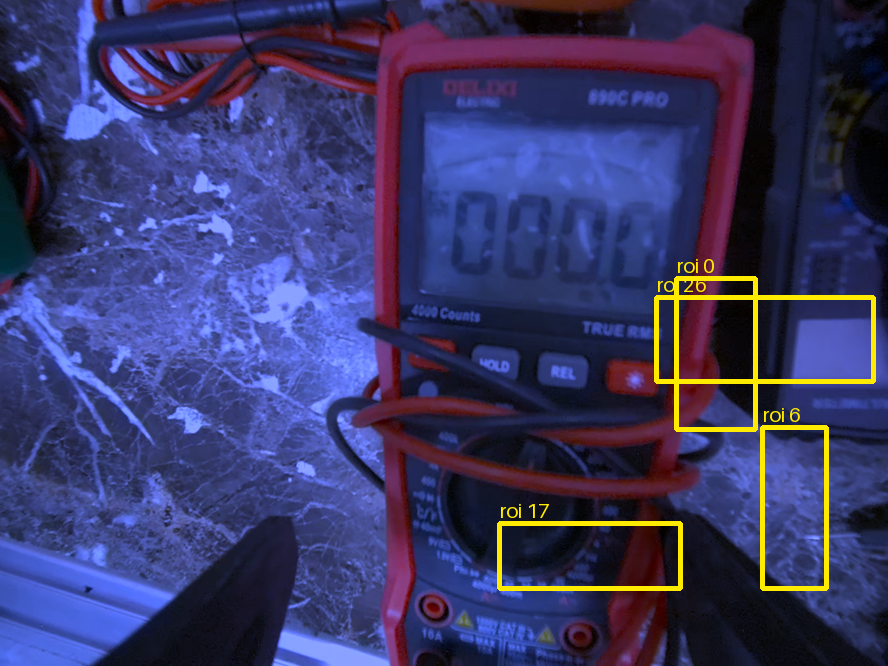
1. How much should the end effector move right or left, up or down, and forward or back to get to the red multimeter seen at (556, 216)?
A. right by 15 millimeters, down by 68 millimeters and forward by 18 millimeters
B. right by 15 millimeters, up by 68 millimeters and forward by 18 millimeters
B. right by 15 millimeters, up by 68 millimeters and forward by 18 millimeters
